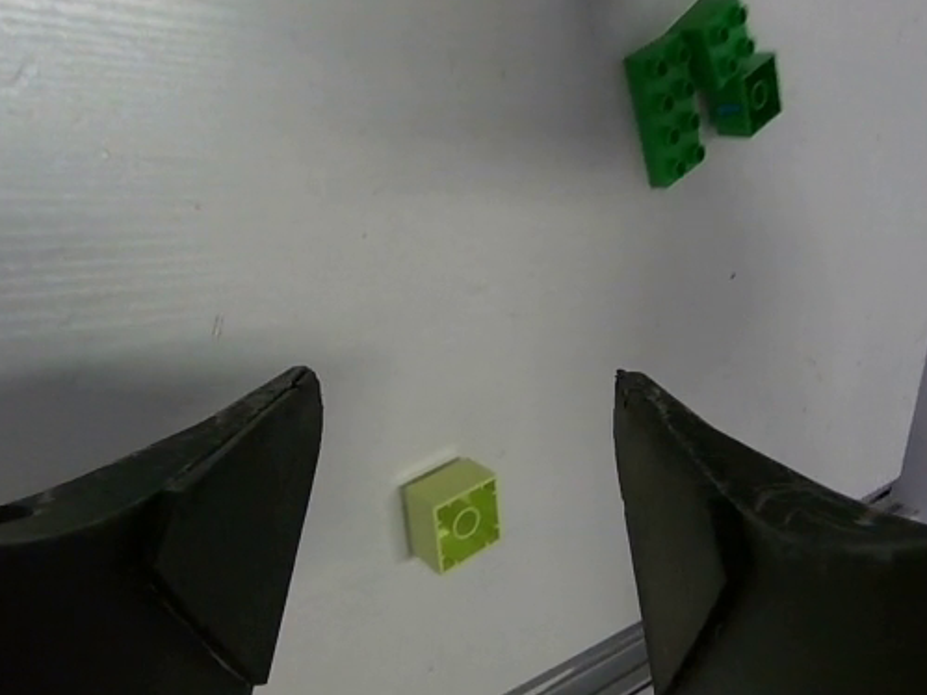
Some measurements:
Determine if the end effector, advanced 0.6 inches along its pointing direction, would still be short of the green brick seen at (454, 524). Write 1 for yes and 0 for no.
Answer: 1
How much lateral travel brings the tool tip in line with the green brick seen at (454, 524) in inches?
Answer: 0.4 inches left
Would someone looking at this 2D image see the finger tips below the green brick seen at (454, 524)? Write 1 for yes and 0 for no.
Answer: 0
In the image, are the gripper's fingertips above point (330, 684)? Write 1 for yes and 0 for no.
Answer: 1
